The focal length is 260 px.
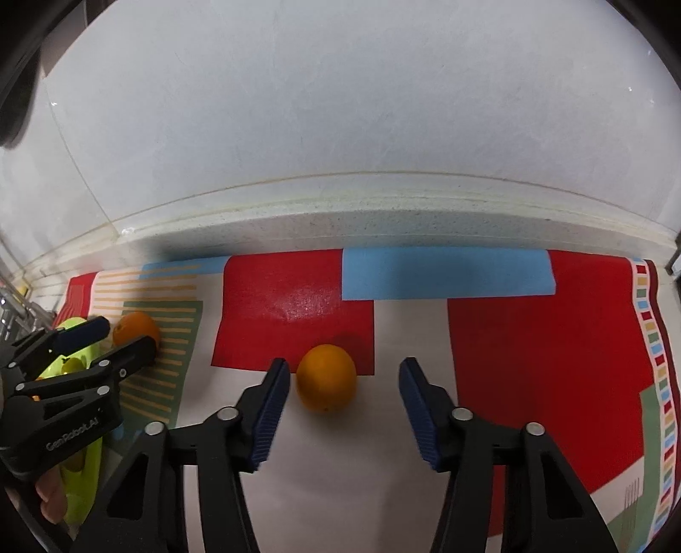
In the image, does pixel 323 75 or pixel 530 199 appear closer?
pixel 323 75

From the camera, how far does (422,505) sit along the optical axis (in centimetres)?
9.6

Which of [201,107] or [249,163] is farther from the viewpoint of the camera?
[249,163]

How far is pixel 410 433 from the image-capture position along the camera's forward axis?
0.121m

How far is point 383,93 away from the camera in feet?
0.364

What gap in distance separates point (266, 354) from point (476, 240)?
0.161 metres

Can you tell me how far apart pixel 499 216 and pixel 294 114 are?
148mm

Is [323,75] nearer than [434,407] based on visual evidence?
No

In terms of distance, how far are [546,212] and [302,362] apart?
0.199m

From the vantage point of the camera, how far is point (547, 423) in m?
0.106

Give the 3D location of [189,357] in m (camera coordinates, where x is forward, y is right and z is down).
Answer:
(0.155, -0.107, 0.045)

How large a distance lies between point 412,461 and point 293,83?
210 mm

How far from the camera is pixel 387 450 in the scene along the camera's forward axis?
0.384 ft

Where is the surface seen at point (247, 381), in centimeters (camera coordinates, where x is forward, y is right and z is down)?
(14.5, -5.9, 5.4)

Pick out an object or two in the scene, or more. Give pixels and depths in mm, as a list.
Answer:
- colourful mat (531,340): 134 mm
- smaller orange (327,383): 118 mm
- pale stone ledge (383,216): 164 mm

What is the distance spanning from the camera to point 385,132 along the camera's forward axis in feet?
0.432

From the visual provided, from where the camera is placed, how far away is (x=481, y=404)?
0.122 meters

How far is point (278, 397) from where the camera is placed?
99 millimetres
